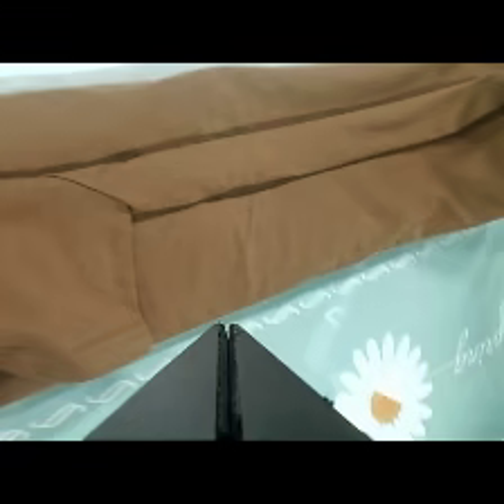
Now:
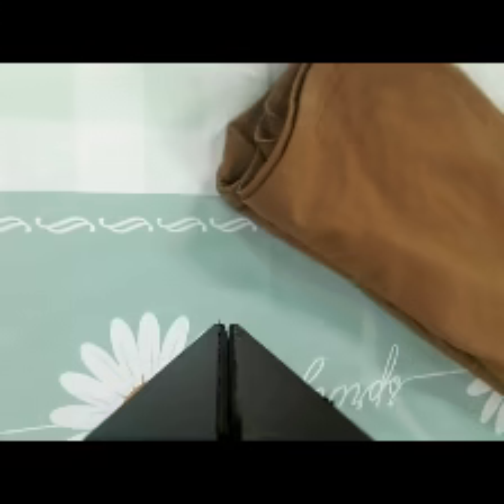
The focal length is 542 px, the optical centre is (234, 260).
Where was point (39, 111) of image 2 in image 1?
out of view
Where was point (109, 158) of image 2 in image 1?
out of view
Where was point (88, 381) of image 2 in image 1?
out of view
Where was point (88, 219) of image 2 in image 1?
out of view
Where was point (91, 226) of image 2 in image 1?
out of view
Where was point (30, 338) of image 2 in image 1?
out of view
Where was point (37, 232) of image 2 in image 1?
out of view
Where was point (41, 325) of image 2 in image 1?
out of view
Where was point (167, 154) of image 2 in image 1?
out of view
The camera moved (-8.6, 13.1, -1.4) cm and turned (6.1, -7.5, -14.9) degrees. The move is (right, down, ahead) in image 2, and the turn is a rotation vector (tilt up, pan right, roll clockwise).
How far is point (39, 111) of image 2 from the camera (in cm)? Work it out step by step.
Match in image 1: out of view, so can't triangulate
Depth by eye ~ 29.8 cm
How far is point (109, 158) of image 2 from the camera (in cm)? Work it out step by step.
Match in image 1: out of view, so can't triangulate
Depth by eye ~ 31.3 cm
